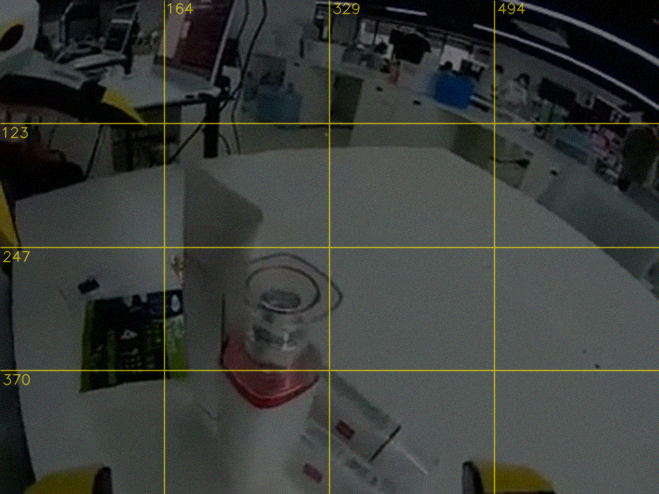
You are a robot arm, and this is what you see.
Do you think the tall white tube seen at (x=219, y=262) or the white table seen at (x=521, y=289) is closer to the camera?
The tall white tube.

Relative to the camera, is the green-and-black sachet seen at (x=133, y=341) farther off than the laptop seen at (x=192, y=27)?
No.

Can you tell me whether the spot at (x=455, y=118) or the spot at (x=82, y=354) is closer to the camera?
The spot at (x=82, y=354).

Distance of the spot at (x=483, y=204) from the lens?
77.4 cm.

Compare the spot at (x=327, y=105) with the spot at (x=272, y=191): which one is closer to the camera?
The spot at (x=272, y=191).

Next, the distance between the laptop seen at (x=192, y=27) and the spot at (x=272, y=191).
42.2 cm.

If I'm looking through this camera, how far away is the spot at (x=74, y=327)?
27.8 cm.

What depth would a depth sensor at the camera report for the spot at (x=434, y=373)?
32.9 cm.

